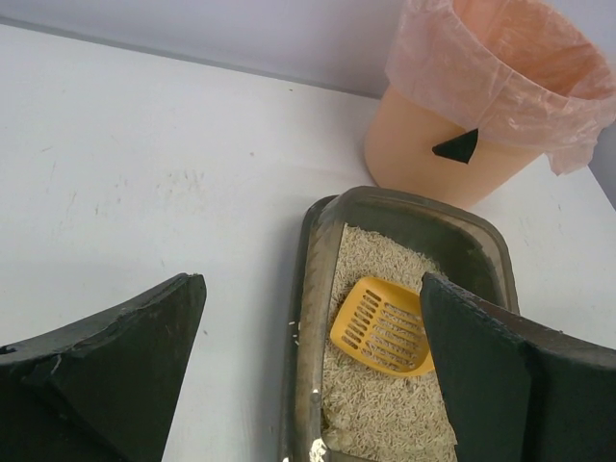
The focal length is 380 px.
Pixel column 373, row 212 sits 45 cm from the camera.
The depth of pixel column 205, row 270 is 42 cm.
Pixel column 528, row 188 sits 70 cm from the camera.
Of pixel column 464, row 40 and pixel column 190, row 234, nearest the camera position is pixel column 464, row 40.
Taking depth into account, pixel column 115, row 126 and pixel column 528, row 188 are 70 cm apart.
Looking through the camera, pixel column 480, row 107 is about 39 cm away.
Going straight from pixel column 205, row 270 to pixel column 373, row 212 covers 21 cm.
